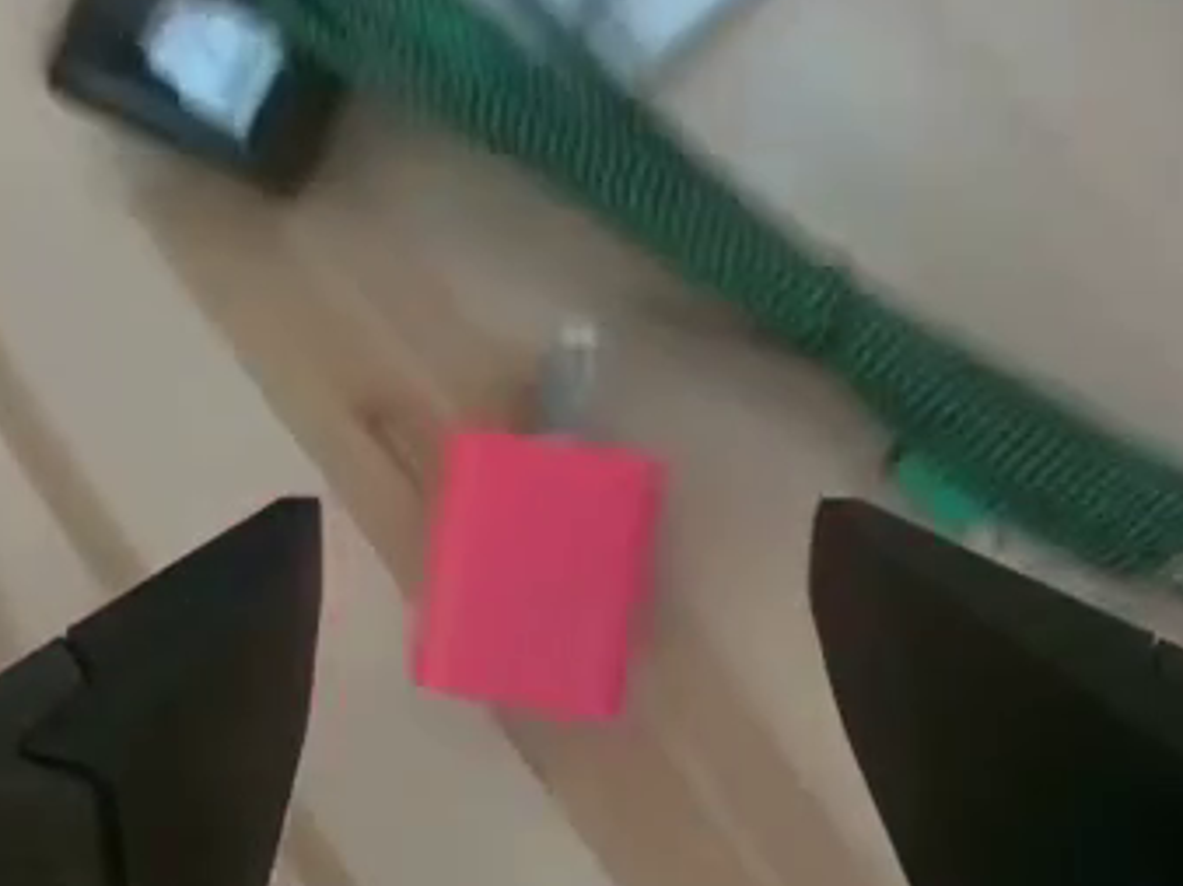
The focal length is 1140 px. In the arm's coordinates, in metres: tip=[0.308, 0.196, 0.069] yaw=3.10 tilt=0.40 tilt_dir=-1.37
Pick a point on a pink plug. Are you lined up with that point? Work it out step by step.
Pink plug: pixel (547, 509)
Going straight down, the gripper lands at: (575, 482)
Gap right in the picture ≈ -0.004 m
Gap up in the picture ≈ -0.004 m
Picture right, in the arm's axes = (cos(yaw), sin(yaw)) = (cos(3.10), sin(3.10)) = (-0.999, 0.042)
Picture up, in the arm's axes = (-sin(yaw), cos(yaw)) = (-0.042, -0.999)
Move = gap right × picture right + gap up × picture up = -0.004 × (-0.999, 0.042) + (-0.004) × (-0.042, -0.999) = (0.004, 0.004) m
Goal = tip + move = (0.308, 0.196) + (0.004, 0.004) = (0.312, 0.200) m
Length of the move = √(0.004² + 0.004²) = 0.006 m
Lined up (within 0.02 m)? 0.006 < 0.02, so yes
